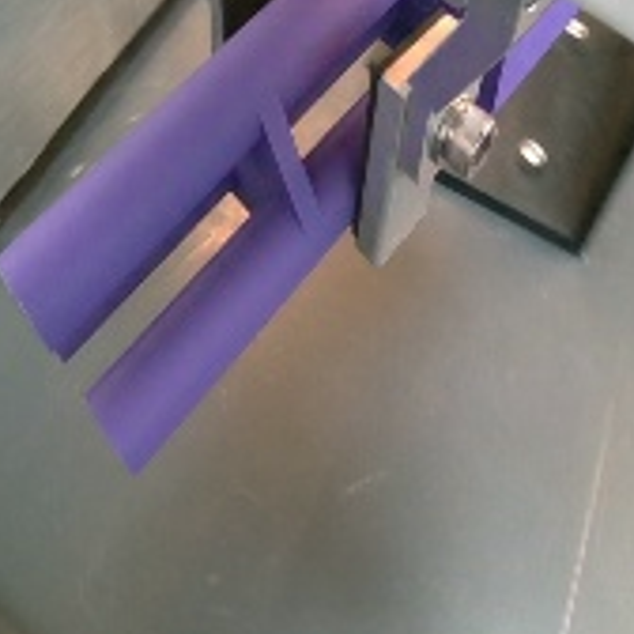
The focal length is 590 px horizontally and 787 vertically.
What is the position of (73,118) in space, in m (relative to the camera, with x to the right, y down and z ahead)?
(-0.116, -0.071, 0.271)

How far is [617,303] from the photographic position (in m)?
0.253

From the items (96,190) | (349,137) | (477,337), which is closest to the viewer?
(96,190)

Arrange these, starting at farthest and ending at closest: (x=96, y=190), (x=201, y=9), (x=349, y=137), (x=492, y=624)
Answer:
(x=201, y=9), (x=492, y=624), (x=349, y=137), (x=96, y=190)

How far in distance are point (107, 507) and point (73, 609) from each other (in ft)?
0.087

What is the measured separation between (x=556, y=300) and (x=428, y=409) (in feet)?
0.229

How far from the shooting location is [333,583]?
0.661 ft

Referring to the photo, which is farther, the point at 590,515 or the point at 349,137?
the point at 590,515

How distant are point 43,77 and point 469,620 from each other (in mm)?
241

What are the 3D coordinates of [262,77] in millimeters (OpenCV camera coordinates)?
(-11, -36, 116)

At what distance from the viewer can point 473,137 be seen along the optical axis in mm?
111

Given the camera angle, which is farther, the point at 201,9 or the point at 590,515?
the point at 201,9

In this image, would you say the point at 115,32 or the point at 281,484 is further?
the point at 115,32

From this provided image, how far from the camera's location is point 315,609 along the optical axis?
0.648 feet

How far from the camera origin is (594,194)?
0.241 metres

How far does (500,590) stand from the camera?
0.204 m

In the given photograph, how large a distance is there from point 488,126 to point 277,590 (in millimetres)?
136

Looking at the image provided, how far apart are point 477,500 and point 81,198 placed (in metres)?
0.164

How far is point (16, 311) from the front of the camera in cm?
23.4

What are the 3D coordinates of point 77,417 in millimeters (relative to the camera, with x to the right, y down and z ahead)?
(-90, 28, 218)

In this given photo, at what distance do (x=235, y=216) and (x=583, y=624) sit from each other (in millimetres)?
173

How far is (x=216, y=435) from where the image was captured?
0.717 ft

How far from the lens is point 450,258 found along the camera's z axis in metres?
0.257
